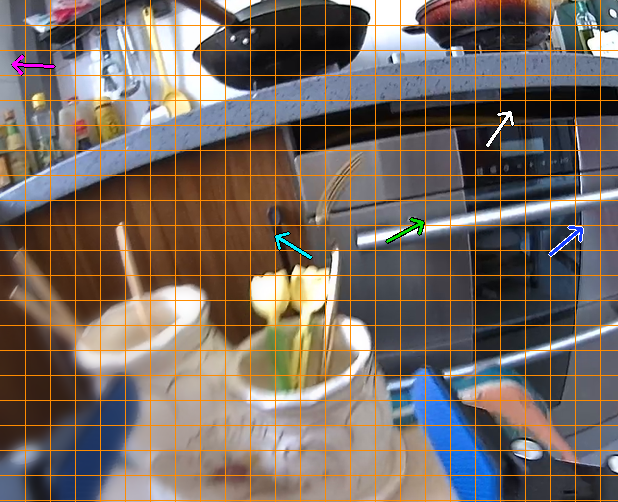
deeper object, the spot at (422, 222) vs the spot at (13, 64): spot at (13, 64)
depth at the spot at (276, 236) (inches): 17.6
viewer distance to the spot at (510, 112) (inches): 18.0
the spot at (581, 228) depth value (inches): 17.5
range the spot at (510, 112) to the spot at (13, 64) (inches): 50.9
